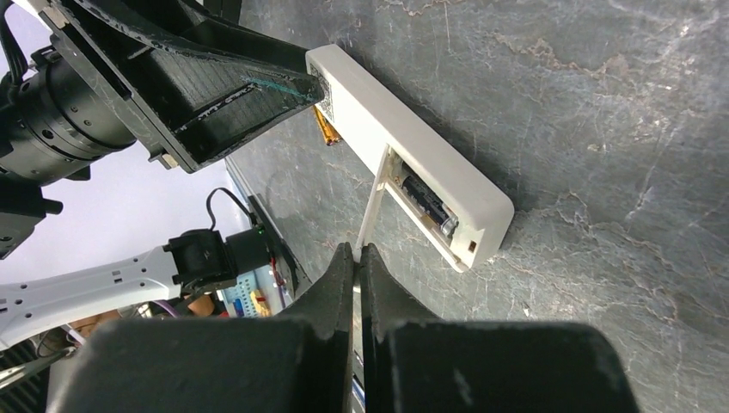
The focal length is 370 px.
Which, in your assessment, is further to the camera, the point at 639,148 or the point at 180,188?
the point at 180,188

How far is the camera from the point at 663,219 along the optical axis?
9.9cm

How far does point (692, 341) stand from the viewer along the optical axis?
0.335ft

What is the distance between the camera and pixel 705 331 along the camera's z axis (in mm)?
99

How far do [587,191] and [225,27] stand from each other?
8.36 inches

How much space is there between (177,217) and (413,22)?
79.3 centimetres

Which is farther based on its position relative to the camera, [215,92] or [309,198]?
[309,198]

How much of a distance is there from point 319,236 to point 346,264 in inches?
10.36

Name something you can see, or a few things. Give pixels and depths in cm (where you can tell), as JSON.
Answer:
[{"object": "dark cylinder", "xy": [425, 202], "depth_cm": 15.5}, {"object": "thin white battery cover", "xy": [374, 202]}]

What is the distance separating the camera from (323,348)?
0.141 ft

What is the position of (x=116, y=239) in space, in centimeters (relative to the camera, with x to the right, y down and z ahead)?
(-51.3, 6.6, 76.9)

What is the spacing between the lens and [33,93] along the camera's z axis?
205 millimetres

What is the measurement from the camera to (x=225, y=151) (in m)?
0.209

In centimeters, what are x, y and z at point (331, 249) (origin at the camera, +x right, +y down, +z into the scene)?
(-3.0, 4.0, 35.5)

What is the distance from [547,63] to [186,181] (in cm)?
80.5

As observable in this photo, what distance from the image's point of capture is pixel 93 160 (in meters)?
0.231

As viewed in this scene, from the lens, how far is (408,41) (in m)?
0.167

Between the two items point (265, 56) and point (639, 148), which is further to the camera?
point (265, 56)
